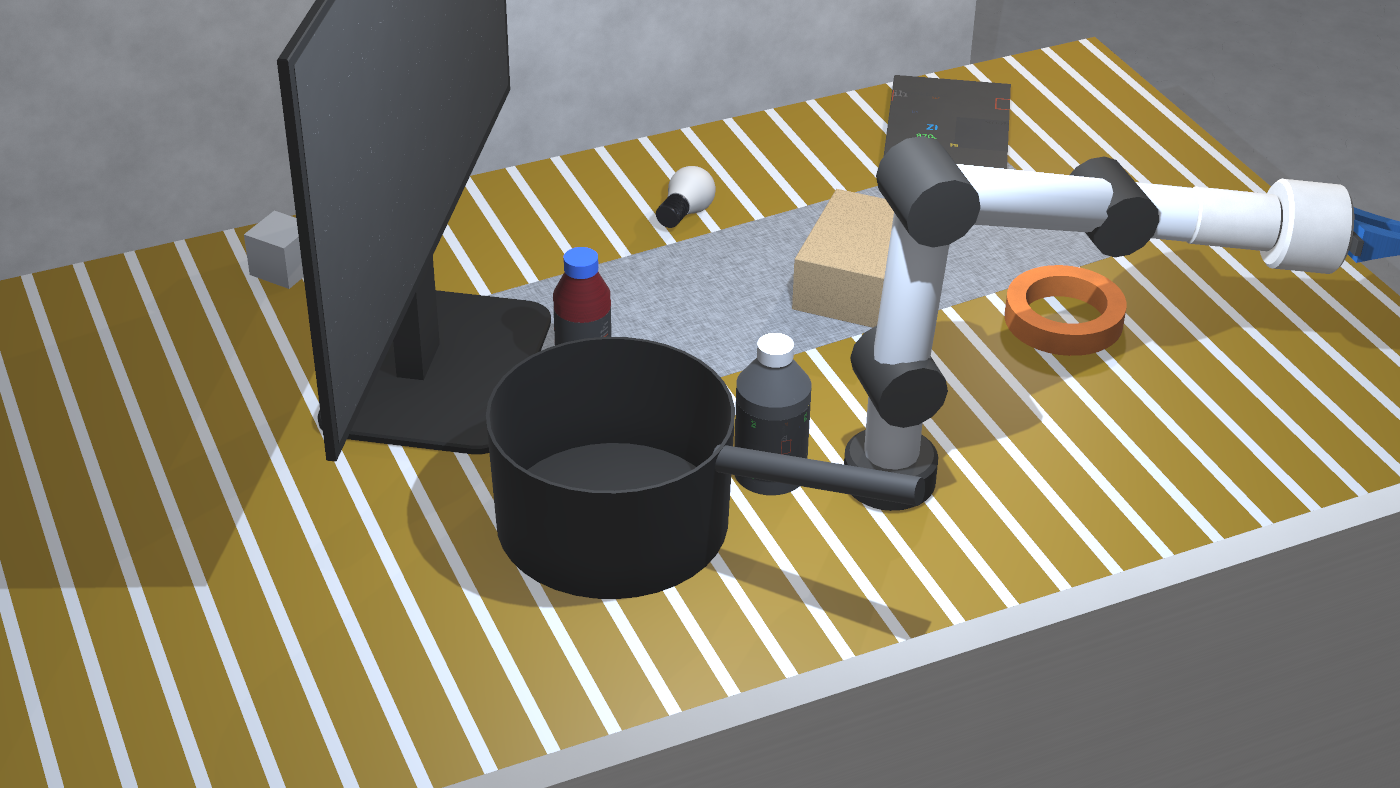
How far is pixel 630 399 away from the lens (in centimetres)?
185.6

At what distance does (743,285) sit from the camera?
81.83 inches

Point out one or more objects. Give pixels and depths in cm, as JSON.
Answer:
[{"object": "bottle", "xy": [773, 408], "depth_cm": 178.1}, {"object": "pot", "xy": [626, 443], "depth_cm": 188.5}]

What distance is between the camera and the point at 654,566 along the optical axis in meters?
1.725

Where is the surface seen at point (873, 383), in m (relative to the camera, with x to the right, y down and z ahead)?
(0.140, -0.009, 1.758)

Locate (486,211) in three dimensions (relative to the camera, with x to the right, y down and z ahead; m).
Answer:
(-0.214, -0.183, 2.173)

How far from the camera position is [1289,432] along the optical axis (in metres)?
1.915

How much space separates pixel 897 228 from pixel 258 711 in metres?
0.611

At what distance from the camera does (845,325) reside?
2030 mm

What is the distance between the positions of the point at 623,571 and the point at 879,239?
1.590ft

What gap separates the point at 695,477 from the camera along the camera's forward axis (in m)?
1.691

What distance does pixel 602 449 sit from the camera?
1.879m

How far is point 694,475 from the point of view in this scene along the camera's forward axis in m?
1.689

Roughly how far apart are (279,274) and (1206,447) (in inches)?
34.33

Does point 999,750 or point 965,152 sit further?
point 965,152

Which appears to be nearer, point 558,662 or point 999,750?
point 999,750

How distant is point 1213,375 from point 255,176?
3.600 feet
